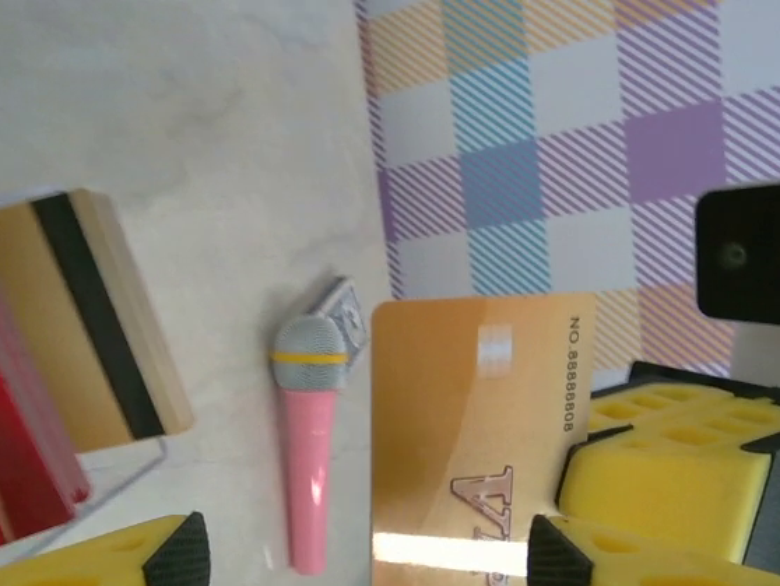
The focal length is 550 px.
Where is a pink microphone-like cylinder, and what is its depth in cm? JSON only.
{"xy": [311, 350], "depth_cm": 36.2}
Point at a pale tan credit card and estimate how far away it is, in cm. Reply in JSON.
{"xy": [481, 378], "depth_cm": 10.7}
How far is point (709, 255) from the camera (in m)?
0.172
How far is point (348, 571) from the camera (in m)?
0.471
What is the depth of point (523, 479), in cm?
11.6
